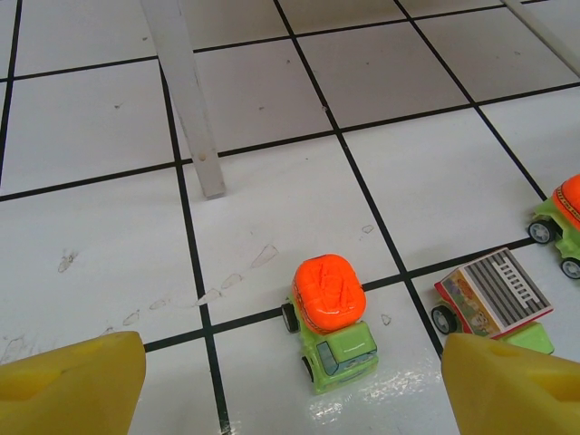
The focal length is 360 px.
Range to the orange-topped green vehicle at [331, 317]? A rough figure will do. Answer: 14 centimetres.
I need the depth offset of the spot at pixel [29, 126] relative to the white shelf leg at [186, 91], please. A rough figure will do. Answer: 8 centimetres.
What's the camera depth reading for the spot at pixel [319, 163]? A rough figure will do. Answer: 21 centimetres.
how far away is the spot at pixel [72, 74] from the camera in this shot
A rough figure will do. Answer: 25 centimetres.
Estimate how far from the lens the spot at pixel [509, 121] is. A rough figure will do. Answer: 24 centimetres.
